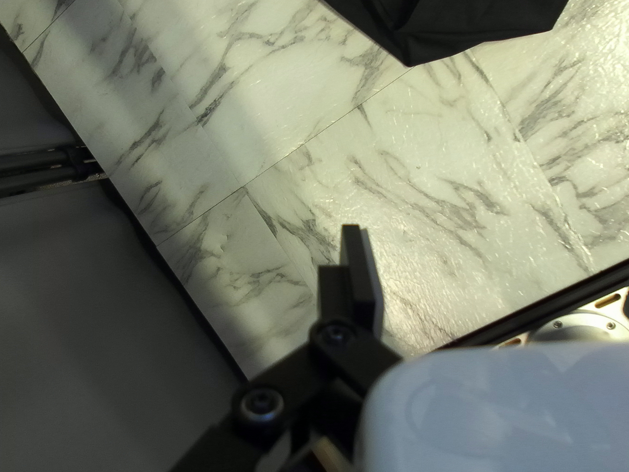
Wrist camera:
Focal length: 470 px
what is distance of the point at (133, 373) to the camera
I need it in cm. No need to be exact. 53 centimetres
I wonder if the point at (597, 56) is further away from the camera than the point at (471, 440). yes
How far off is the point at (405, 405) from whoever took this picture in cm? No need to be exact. 7 centimetres
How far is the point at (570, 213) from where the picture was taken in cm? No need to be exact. 54 centimetres
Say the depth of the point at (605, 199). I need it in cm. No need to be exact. 53 centimetres
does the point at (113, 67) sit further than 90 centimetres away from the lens no
